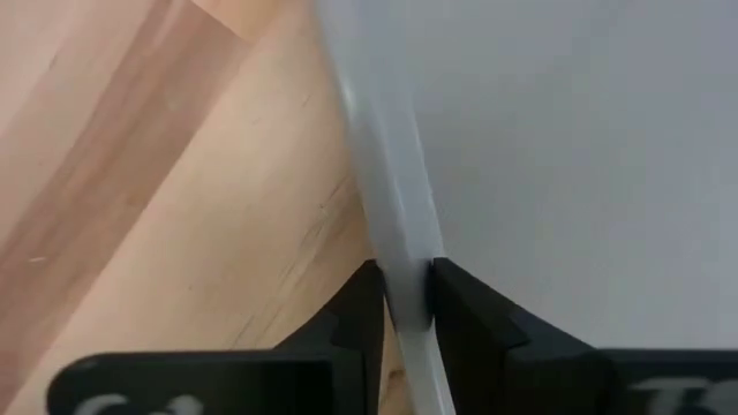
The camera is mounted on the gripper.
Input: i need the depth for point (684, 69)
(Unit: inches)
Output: 4.4 inches
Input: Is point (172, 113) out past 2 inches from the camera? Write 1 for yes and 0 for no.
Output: 1
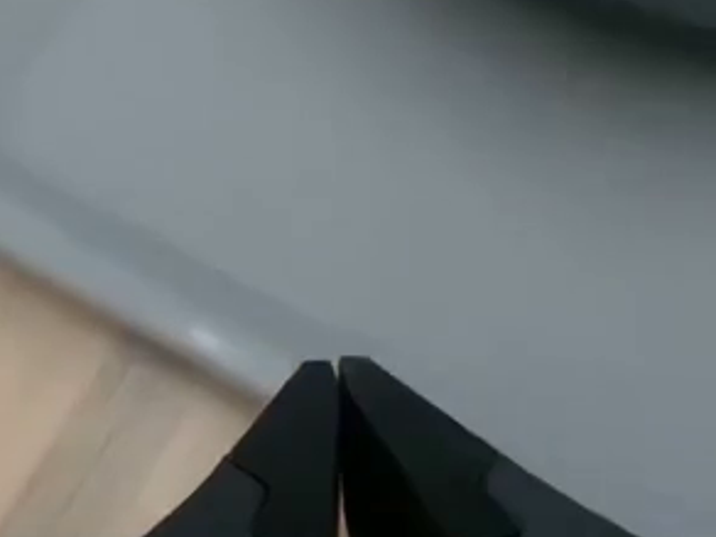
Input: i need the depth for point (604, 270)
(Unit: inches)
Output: 6.9 inches
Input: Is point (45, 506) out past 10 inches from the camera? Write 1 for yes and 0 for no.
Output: 0
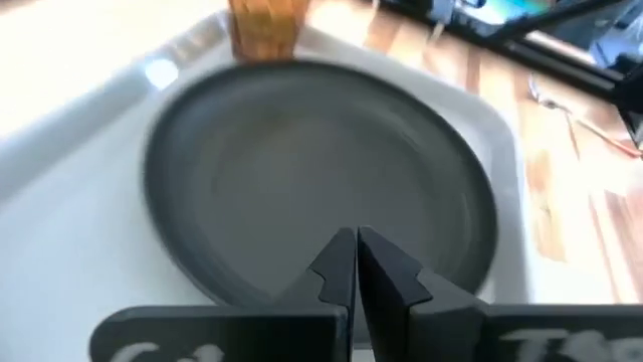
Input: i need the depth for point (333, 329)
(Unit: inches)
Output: 1.4 inches
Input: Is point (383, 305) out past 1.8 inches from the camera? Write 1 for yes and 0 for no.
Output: 1
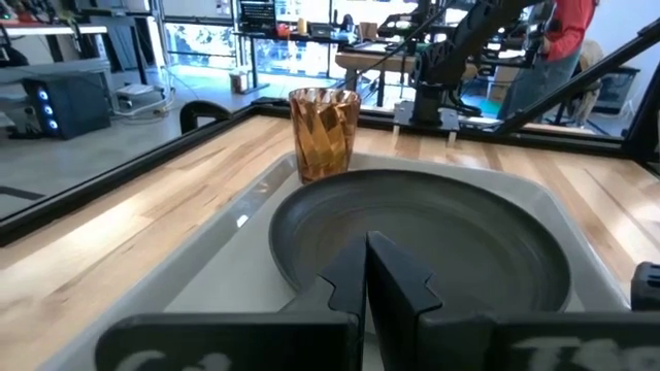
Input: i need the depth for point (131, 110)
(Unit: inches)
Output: 140.3 inches
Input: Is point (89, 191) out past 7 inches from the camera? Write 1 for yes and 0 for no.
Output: 1
